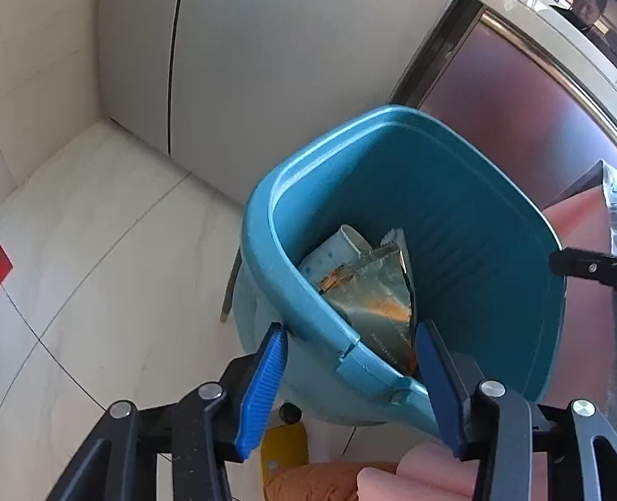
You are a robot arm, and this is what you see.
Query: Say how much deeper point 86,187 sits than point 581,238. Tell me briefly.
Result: The gap is 22.1 inches.
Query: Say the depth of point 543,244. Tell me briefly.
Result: I'd say 8.0 inches.
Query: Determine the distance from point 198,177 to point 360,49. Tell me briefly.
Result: 24.8 inches or so.
